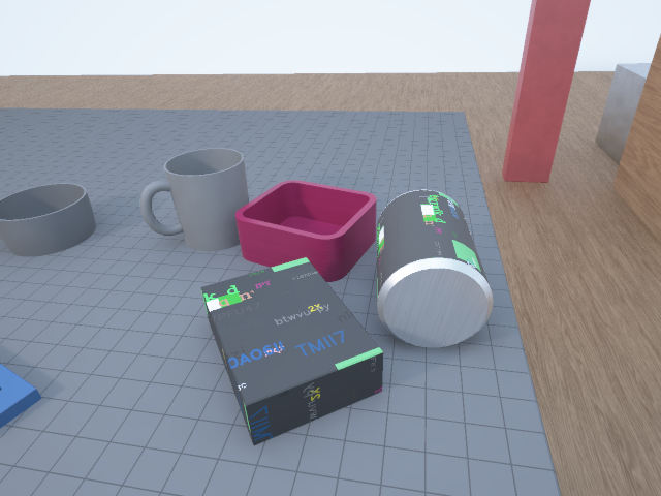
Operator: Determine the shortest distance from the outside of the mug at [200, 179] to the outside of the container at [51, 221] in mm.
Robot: 84 mm
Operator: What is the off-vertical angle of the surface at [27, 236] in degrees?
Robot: 2 deg
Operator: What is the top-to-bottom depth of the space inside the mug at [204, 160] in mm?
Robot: 75 mm
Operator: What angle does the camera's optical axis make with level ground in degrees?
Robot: 31 deg
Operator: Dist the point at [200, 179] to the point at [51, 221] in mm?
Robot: 161 mm
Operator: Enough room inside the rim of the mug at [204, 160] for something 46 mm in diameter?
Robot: Yes
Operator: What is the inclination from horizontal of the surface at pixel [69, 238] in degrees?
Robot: 84 deg
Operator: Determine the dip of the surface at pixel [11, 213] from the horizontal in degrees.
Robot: 88 deg
